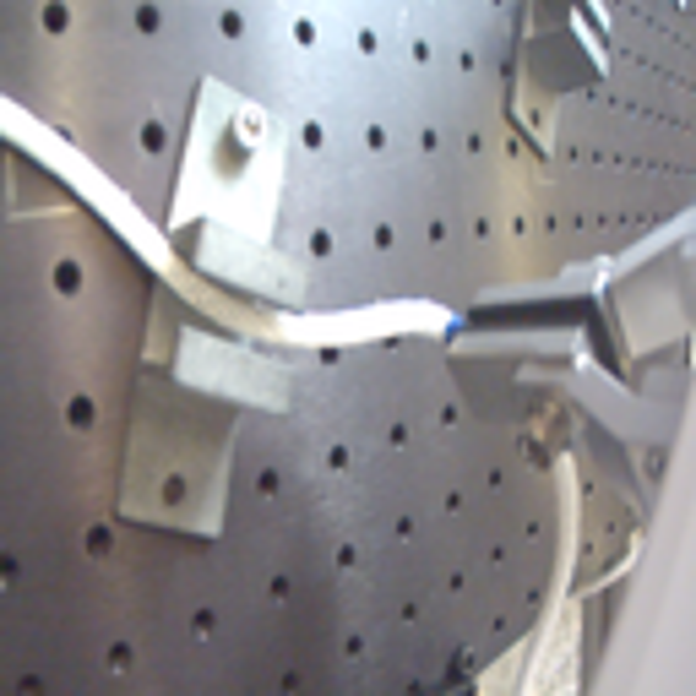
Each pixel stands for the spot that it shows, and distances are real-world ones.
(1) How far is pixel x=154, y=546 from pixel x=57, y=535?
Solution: 2.6 centimeters
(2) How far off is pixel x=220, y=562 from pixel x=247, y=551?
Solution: 0.8 centimeters
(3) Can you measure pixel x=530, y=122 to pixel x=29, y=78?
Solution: 18.7 centimeters
